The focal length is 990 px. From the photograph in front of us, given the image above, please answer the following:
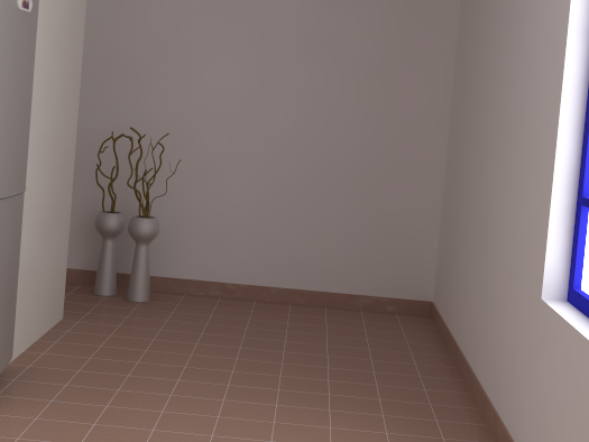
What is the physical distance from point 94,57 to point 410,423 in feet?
11.5

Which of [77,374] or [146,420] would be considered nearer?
[146,420]

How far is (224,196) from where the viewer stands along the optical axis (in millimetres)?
6720

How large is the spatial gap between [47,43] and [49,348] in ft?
5.08

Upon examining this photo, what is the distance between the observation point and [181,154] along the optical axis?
6691 mm

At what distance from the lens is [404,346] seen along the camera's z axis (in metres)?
5.86

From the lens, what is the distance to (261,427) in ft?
13.8

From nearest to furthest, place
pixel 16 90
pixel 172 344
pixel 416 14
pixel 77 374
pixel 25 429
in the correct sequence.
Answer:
pixel 25 429
pixel 16 90
pixel 77 374
pixel 172 344
pixel 416 14

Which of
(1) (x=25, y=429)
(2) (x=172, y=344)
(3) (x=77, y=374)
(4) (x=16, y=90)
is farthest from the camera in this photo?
(2) (x=172, y=344)

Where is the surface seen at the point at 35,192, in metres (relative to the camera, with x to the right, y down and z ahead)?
(-1.29, -0.14, 4.92)

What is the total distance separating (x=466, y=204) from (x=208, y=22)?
219 centimetres

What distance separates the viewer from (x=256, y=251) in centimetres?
676

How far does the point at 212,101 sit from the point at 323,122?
2.49ft

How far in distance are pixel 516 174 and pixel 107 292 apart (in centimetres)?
314

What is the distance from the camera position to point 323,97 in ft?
21.7

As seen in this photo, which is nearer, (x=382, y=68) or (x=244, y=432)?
(x=244, y=432)

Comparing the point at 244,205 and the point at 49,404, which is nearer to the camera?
the point at 49,404

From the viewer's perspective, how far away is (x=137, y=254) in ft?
21.0

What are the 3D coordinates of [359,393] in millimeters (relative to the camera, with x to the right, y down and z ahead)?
(310, 818, 4823)

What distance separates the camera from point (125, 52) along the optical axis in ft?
21.7

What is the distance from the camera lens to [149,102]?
6.65 m

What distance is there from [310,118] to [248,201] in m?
0.70

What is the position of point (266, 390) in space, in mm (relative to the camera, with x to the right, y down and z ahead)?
(-132, 792, 4721)
